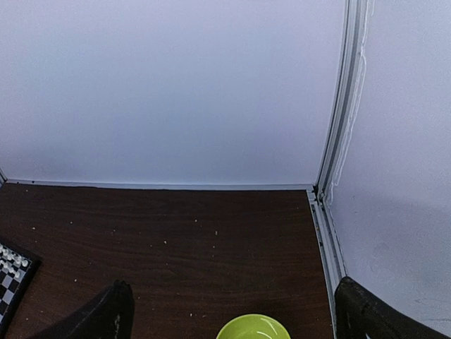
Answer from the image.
[request] What planar nudge makes the fingers point straight at the green plate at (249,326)? Use a full sentence.
[reply] Aiming the tool tip at the green plate without moving forward requires 31 millimeters right and 270 millimeters down.
[request] Going 300 millimeters along the direction the fingers point: short of the green plate still? True or false?
[reply] False
